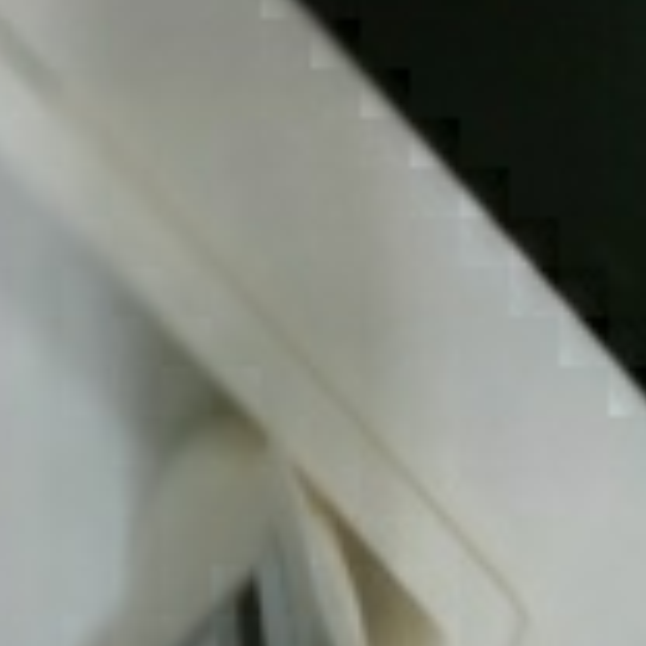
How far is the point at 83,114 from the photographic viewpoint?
113mm

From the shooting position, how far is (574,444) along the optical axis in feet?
0.405

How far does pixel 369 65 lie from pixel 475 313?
3.4 cm

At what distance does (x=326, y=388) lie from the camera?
4.69 inches

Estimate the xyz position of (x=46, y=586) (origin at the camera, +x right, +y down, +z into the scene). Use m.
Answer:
(-0.041, 0.022, 0.143)

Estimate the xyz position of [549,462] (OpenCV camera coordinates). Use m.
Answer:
(0.028, 0.010, 0.123)

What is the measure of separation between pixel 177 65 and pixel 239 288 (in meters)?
0.016

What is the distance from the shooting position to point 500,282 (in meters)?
0.121

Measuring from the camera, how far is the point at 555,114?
0.149m

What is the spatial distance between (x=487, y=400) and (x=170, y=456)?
48 mm

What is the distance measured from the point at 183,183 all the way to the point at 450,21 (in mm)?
49

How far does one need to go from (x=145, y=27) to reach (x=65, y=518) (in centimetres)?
5.0

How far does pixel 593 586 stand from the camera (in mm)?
125

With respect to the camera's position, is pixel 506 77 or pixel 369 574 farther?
pixel 506 77

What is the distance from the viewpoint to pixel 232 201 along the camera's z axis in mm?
116

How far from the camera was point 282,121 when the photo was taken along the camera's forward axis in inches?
4.56

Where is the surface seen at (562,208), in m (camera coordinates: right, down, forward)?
(0.035, -0.009, 0.150)

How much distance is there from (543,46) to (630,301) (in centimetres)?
2.5

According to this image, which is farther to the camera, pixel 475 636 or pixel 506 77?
pixel 506 77

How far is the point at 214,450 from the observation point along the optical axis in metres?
0.137
